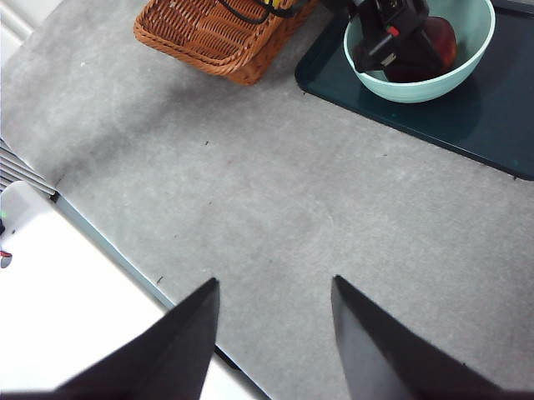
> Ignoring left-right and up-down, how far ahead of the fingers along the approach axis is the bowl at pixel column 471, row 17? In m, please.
0.256 m in the pointing direction.
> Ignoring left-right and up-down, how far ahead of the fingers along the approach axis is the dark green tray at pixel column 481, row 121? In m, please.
0.223 m in the pointing direction.
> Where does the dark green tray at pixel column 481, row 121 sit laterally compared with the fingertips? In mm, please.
My estimate is 178 mm right.
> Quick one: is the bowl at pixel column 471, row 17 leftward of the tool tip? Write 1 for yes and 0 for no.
0
